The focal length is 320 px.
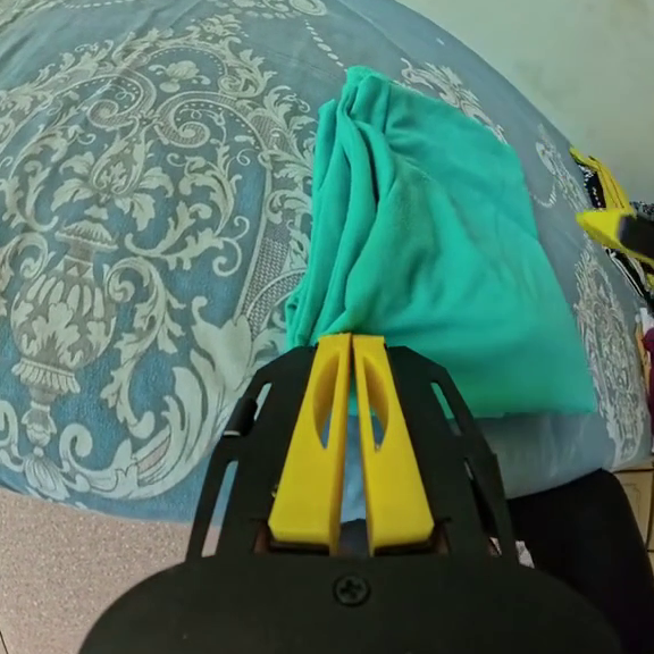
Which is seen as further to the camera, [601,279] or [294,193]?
[601,279]

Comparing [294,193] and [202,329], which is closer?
[202,329]

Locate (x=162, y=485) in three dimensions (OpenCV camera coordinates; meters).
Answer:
(-0.090, 0.083, 0.146)

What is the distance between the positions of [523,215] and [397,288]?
27.1cm

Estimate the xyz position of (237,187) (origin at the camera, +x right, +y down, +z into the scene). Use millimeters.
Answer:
(-67, -103, 221)

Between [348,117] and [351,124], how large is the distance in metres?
0.014

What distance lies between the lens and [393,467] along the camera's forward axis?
0.234 ft

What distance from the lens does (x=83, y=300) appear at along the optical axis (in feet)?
0.508

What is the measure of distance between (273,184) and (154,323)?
0.138m

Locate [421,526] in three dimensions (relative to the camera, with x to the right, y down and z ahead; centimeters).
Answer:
(2.0, 4.3, 5.8)

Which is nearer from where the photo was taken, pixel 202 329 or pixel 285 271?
pixel 202 329

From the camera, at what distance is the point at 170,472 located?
5.83 inches

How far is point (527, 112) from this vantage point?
2.057ft

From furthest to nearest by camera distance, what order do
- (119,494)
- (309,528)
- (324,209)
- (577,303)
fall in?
(577,303) > (324,209) > (119,494) > (309,528)

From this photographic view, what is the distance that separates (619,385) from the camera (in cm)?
42.5

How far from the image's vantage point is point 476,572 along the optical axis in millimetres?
43

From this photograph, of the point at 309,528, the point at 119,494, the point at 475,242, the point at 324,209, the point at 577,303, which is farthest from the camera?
the point at 577,303

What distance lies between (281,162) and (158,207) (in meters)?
0.108

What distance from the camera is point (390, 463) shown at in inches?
2.84

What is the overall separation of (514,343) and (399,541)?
21.7 centimetres

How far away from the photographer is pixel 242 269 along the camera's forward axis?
20.2 cm

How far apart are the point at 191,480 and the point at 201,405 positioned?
0.137 ft

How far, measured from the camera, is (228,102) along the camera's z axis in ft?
0.798
